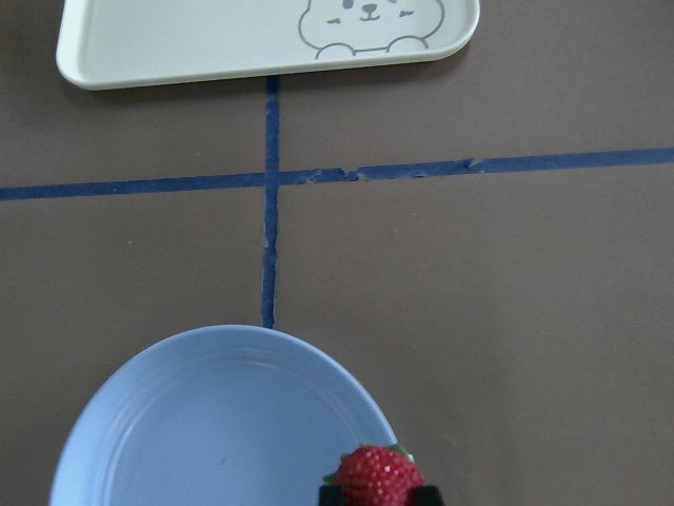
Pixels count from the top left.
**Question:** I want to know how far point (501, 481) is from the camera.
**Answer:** Roughly 0.269 m from the viewpoint.

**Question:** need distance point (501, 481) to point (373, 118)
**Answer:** Roughly 0.235 m in a straight line.

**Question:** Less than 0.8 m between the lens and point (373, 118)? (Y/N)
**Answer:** Y.

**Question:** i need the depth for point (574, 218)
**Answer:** Around 0.295 m.

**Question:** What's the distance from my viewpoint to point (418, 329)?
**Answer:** About 0.294 m.

